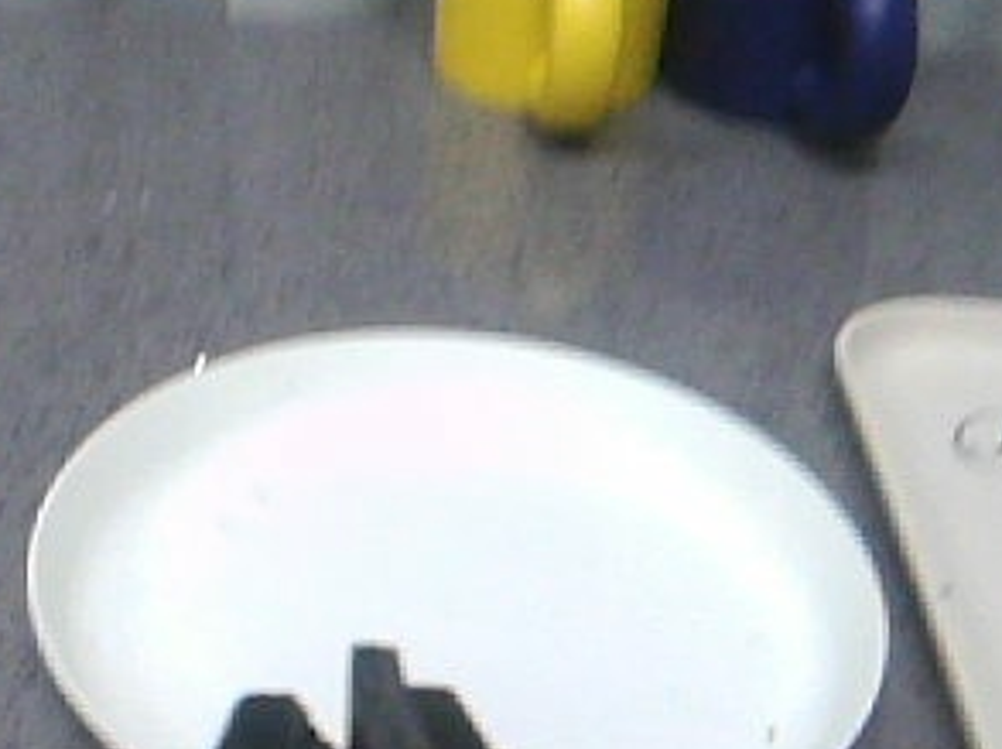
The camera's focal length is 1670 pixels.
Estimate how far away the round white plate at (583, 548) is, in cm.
36.5
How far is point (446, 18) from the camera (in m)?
0.638
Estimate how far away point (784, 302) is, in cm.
51.0
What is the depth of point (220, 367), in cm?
43.6
